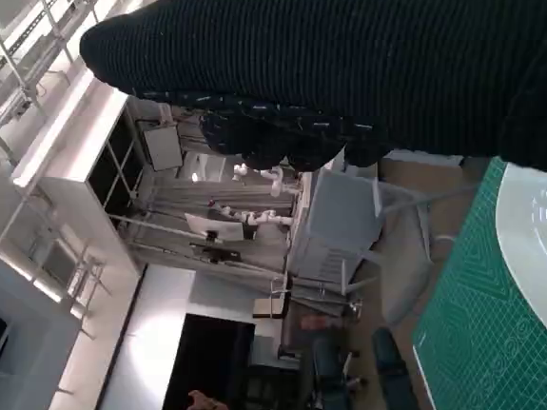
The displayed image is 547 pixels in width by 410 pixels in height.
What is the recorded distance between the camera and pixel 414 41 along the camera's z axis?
62 mm

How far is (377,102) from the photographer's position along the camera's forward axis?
0.07m

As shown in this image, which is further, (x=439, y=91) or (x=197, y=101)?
(x=197, y=101)

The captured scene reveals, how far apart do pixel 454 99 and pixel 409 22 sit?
1.4 centimetres

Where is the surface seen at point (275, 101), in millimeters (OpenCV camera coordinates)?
(0, -21, 78)

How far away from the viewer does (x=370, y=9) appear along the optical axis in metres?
0.06

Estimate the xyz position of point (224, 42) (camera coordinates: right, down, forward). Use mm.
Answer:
(-10, -32, 75)

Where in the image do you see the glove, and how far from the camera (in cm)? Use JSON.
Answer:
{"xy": [341, 65], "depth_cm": 6.8}

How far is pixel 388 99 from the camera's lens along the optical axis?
0.07m

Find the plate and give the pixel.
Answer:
(536,237)

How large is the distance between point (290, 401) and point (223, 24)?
320.3cm

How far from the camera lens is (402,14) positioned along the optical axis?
6.2 cm

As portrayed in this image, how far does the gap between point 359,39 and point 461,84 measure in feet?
0.06

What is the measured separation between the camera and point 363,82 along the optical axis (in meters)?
0.07

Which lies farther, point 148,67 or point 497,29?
point 148,67

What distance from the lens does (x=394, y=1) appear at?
63mm

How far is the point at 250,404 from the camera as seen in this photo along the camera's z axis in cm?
292.3

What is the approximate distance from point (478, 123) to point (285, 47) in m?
0.04
